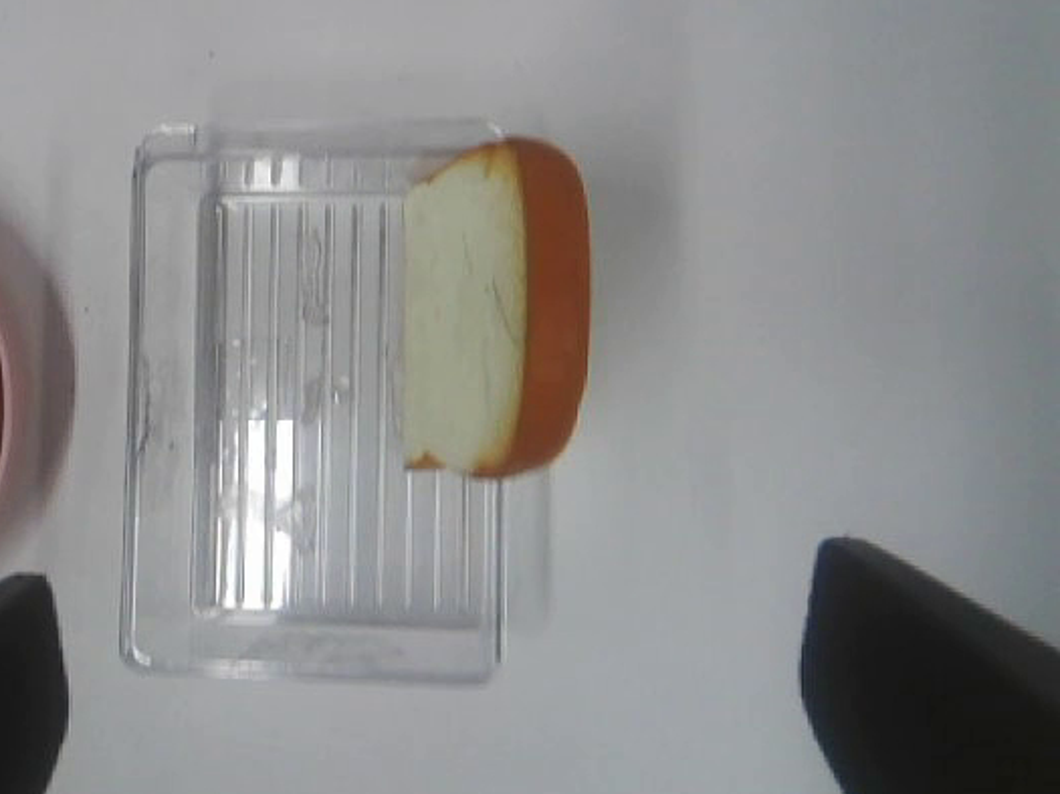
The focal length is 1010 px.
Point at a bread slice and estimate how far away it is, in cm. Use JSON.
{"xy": [497, 223], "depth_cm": 28.4}
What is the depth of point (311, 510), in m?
0.397
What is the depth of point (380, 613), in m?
0.392
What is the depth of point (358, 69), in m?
0.402
